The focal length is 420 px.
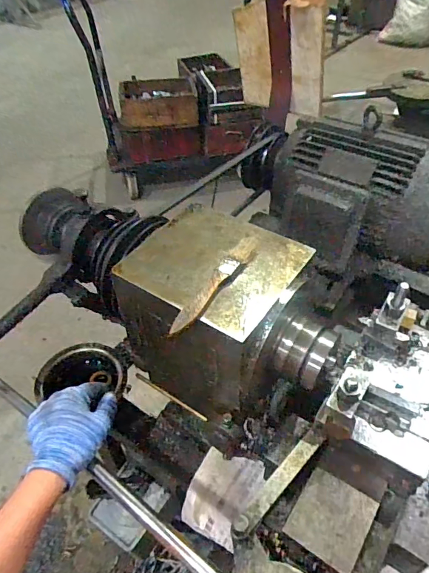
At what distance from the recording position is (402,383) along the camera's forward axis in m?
0.467

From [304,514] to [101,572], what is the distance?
3.256ft

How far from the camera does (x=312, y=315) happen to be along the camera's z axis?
2.261ft

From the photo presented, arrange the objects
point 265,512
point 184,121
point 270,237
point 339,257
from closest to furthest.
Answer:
point 265,512
point 270,237
point 339,257
point 184,121

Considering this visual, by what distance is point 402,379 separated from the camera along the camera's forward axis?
18.49 inches

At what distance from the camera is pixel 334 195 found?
0.620 m

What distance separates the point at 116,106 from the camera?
2339 millimetres

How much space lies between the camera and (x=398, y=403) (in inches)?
17.05

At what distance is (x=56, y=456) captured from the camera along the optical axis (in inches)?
17.00

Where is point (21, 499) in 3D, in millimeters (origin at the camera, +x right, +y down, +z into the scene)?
(-184, 202, 403)

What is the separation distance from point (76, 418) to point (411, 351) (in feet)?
1.273

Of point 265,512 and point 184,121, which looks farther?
point 184,121

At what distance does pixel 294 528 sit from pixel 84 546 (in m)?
1.034

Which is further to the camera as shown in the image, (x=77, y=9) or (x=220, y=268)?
(x=77, y=9)

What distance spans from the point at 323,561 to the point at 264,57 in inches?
34.51

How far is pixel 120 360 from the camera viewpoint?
68.1 cm

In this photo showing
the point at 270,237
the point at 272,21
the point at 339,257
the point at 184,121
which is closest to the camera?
the point at 270,237

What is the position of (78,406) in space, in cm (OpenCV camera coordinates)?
(-15.2, 13.4, 47.5)

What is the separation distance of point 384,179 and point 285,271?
29.7 centimetres

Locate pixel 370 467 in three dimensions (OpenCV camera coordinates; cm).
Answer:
(16.1, 18.7, 43.8)

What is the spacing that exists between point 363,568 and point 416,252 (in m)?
0.442

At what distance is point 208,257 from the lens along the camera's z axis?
0.484m

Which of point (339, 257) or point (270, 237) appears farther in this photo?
point (339, 257)
